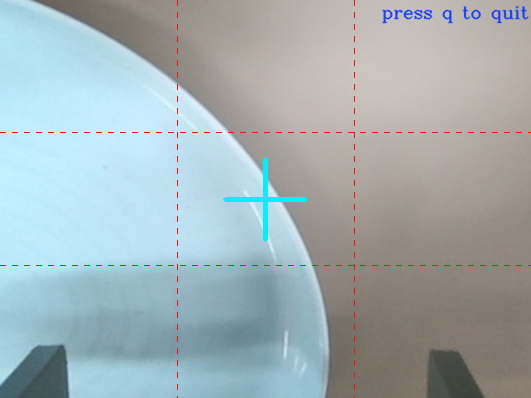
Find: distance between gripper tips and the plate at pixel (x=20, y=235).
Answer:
7.0 cm
